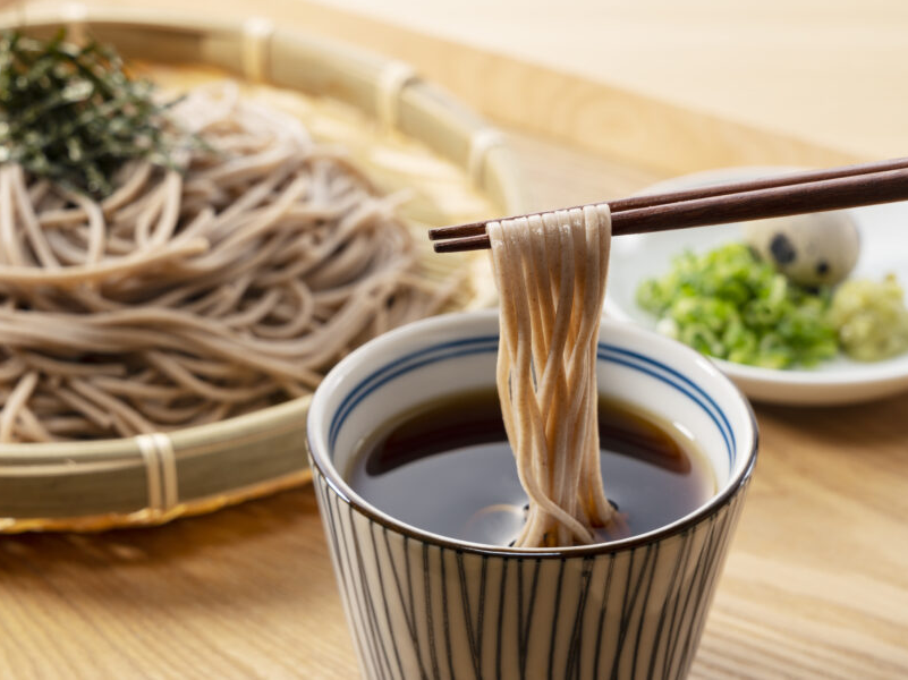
Operator: the camera and the quail egg less than 0.26 metres apart?
[1] Yes
[2] No
Robot: 2
Operator: the camera and the point at <22, 571> less than 0.17 metres apart?
[1] Yes
[2] No
Robot: 2
Operator: the camera and the point at <278, 255> less than 0.24 metres apart?
[1] No
[2] Yes
Robot: 1
Operator: the camera and the point at <130, 535> less than 0.1 metres apart?
[1] No
[2] Yes
Robot: 1
Operator: the camera and the point at <660, 383> less than 0.1 metres apart?
[1] Yes
[2] No
Robot: 2
Operator: Estimate how far the quail egg at <807, 245> lies from the point at <660, 383> in the physical scene.
[1] 0.26 metres
[2] 0.48 metres
[3] 0.14 metres
Robot: 3
Operator: Find the real distance, not the image one, between the point at <130, 535> and the point at <278, 255>.
[1] 0.29 metres
[2] 0.49 metres
[3] 0.10 metres
[4] 0.18 metres
Robot: 3
